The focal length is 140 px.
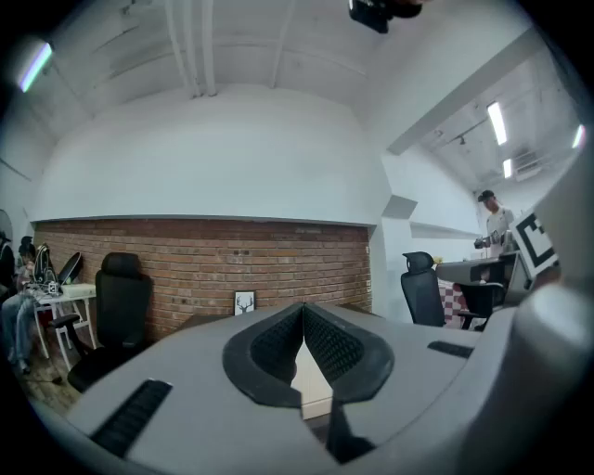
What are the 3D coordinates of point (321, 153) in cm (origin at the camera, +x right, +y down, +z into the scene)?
(18.5, -71.0, 108.6)

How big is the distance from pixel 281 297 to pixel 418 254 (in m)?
1.075

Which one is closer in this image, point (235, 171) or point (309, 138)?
point (235, 171)

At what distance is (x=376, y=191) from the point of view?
1.104m

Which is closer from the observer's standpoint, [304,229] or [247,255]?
[247,255]

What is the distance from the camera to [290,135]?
1044 millimetres

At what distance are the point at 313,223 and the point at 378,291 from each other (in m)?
0.812

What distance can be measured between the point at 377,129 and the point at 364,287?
5.161ft

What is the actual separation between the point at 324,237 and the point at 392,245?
0.581m

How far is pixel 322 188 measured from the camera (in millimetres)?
1020

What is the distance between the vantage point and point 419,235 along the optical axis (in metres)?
1.466

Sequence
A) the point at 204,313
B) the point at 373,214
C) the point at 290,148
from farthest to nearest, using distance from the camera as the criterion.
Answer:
the point at 373,214 → the point at 290,148 → the point at 204,313

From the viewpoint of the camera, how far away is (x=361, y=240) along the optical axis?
3.939 feet

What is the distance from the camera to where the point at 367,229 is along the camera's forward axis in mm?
1239

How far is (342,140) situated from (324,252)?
1.114m

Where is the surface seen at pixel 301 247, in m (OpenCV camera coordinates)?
(0.009, 0.083, 1.045)

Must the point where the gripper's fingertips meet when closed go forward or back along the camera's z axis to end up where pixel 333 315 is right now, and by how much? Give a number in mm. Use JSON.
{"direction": "back", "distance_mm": 27}

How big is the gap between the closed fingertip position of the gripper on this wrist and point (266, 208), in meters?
0.841

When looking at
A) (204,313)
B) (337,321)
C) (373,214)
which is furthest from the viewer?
(373,214)

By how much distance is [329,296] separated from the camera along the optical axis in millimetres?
1030

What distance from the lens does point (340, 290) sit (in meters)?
1.062

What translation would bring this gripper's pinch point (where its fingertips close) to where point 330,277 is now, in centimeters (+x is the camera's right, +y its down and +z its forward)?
(23.6, 27.6, 95.2)

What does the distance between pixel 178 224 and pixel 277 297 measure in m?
0.902

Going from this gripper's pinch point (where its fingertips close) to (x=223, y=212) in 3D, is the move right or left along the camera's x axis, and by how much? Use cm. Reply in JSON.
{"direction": "left", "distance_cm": 49.1}

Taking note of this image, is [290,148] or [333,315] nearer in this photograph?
[333,315]

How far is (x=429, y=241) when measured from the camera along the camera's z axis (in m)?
1.520

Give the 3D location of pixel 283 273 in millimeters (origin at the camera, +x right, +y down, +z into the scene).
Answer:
(-117, 265, 975)
